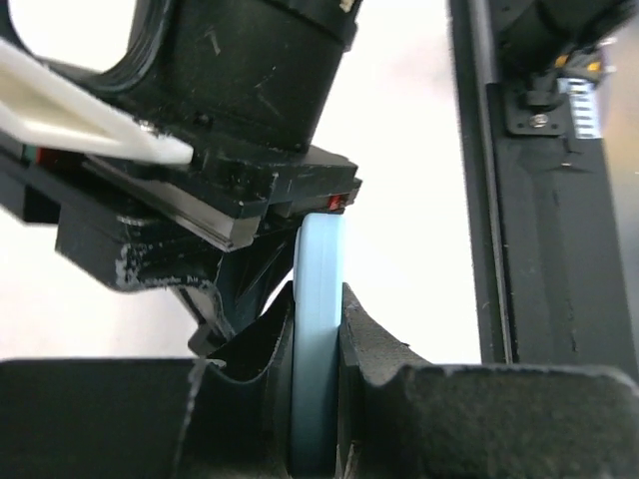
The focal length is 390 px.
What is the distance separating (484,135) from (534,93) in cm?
6.0

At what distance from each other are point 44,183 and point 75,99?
0.103 ft

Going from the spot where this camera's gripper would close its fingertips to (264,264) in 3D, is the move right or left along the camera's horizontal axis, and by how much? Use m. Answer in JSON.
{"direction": "left", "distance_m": 0.020}

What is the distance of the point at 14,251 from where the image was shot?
33.6 centimetres

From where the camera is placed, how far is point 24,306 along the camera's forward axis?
33.1 cm

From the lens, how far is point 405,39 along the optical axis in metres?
0.399

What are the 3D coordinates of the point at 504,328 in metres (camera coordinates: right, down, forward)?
(0.171, 0.078, 0.365)

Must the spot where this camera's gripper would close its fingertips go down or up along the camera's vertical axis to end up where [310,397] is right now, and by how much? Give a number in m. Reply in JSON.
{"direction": "down", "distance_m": 0.020}

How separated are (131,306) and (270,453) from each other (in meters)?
0.317

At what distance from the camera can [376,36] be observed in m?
0.395

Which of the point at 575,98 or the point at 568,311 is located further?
the point at 575,98

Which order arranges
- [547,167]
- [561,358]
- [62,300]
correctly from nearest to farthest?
1. [62,300]
2. [561,358]
3. [547,167]

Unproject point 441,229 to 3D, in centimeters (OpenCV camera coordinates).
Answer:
(11.6, -1.6, 38.0)

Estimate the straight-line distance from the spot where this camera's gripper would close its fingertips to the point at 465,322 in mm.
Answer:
268

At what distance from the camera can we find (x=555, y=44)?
1.133ft

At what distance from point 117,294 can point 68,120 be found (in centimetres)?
30.1

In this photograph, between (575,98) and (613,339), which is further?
(575,98)

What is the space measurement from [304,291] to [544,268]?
34.9 centimetres

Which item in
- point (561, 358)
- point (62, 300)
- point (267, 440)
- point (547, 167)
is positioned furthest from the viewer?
point (547, 167)

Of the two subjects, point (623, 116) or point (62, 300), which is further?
point (623, 116)

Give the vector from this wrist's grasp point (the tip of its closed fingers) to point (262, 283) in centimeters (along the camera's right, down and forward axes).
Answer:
(-2.2, -0.2, 0.9)

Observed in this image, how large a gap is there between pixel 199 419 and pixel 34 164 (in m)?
0.090

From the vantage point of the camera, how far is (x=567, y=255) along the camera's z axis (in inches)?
14.88

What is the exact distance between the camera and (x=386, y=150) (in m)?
0.383

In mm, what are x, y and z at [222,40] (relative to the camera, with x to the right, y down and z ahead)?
(-24, -49, 92)

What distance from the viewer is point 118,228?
0.091 m

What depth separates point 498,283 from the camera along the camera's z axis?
371 millimetres
